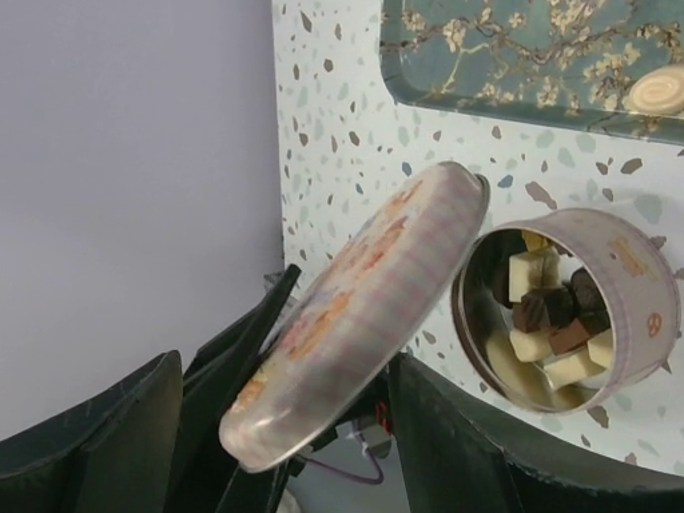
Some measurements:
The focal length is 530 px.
does the gripper need to shift right to line up with the chocolate at column 580, row 285
(Y/N)
Y

Is the round lid at column 369, row 301 located on the left relative to the gripper in this image? (Y/N)
N

how far forward must the claw go to be level with the chocolate at column 580, row 285
Give it in cm. Leave out the unit.
15.3

Tell me how far into the scene the round lid at column 369, row 301 sits, measured from the camera. Give it in cm. Leave out the unit.
13.9

